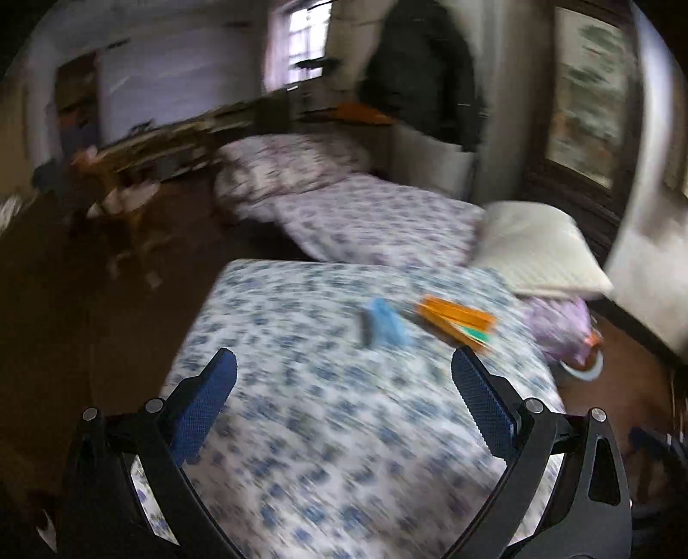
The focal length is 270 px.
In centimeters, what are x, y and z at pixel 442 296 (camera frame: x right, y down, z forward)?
(14.8, 3.1, 38.2)

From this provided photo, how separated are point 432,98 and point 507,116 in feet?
1.441

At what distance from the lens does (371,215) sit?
1078mm

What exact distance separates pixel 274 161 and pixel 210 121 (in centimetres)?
83.5

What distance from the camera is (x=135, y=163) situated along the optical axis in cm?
116.2

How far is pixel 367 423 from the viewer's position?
22.8 centimetres

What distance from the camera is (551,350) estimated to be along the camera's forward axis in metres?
0.440

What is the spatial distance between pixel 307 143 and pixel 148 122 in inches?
76.09

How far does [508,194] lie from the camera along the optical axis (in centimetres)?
112.7

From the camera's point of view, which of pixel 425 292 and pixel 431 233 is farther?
pixel 431 233

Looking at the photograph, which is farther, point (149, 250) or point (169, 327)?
point (149, 250)

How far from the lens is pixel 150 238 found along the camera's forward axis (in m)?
1.322

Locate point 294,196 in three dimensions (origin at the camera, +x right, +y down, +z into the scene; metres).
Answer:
(-0.230, -0.360, 1.159)

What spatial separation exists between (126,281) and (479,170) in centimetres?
204.6

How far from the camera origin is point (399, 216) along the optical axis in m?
1.059

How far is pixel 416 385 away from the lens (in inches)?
10.30

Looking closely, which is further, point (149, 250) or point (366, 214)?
point (149, 250)

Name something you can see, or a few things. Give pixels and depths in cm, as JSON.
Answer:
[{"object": "blue-flowered sheet", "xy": [326, 413], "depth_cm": 23.6}, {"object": "orange wrapper", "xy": [456, 320], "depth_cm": 32.4}]
